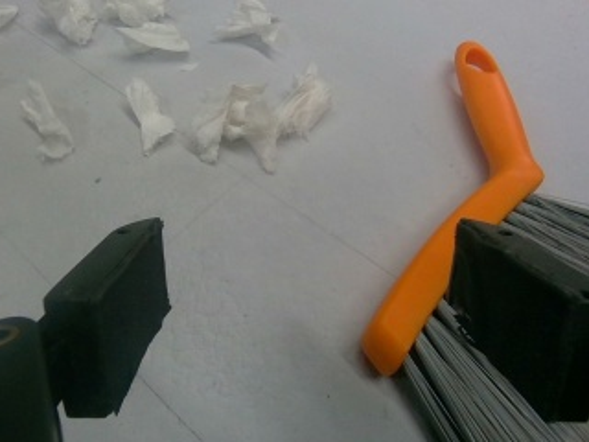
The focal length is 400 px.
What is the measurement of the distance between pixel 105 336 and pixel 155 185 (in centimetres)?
12.7

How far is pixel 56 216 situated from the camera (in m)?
0.169

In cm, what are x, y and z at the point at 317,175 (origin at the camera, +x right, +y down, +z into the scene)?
(1.1, -2.2, 19.4)

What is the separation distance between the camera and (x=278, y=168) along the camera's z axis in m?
0.194

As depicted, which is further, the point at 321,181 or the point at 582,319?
the point at 321,181

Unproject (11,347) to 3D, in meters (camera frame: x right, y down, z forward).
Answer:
(-0.043, 0.019, 0.058)

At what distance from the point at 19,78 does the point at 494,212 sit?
10.14 inches

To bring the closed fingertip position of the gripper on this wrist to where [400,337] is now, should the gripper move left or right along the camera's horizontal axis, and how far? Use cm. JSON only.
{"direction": "right", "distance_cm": 3.3}

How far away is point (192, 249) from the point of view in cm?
16.6

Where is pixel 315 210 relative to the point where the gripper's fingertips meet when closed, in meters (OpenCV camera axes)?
(0.007, -0.011, 0.069)

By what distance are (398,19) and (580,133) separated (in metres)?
0.136

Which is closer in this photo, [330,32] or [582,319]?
[582,319]

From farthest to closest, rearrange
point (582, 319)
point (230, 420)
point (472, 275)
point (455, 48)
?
point (455, 48) > point (230, 420) > point (472, 275) > point (582, 319)

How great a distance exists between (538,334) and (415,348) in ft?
0.251

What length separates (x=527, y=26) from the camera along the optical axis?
287 millimetres

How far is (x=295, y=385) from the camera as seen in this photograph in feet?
0.456

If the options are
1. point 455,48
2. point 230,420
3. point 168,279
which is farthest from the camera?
point 455,48

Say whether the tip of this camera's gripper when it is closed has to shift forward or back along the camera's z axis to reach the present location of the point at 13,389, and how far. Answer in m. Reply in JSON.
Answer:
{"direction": "back", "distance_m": 0.062}

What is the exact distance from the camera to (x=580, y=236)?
168 mm

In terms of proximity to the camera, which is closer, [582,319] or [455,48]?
[582,319]

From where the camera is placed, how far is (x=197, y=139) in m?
0.192

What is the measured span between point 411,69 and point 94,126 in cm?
18.6

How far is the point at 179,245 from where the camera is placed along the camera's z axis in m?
0.166

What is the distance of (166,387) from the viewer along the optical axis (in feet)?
0.442

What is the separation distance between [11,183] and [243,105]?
0.114 m

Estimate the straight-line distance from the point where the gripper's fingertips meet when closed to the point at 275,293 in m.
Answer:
0.051

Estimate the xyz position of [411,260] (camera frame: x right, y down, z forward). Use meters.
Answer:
(0.049, 0.017, 0.172)
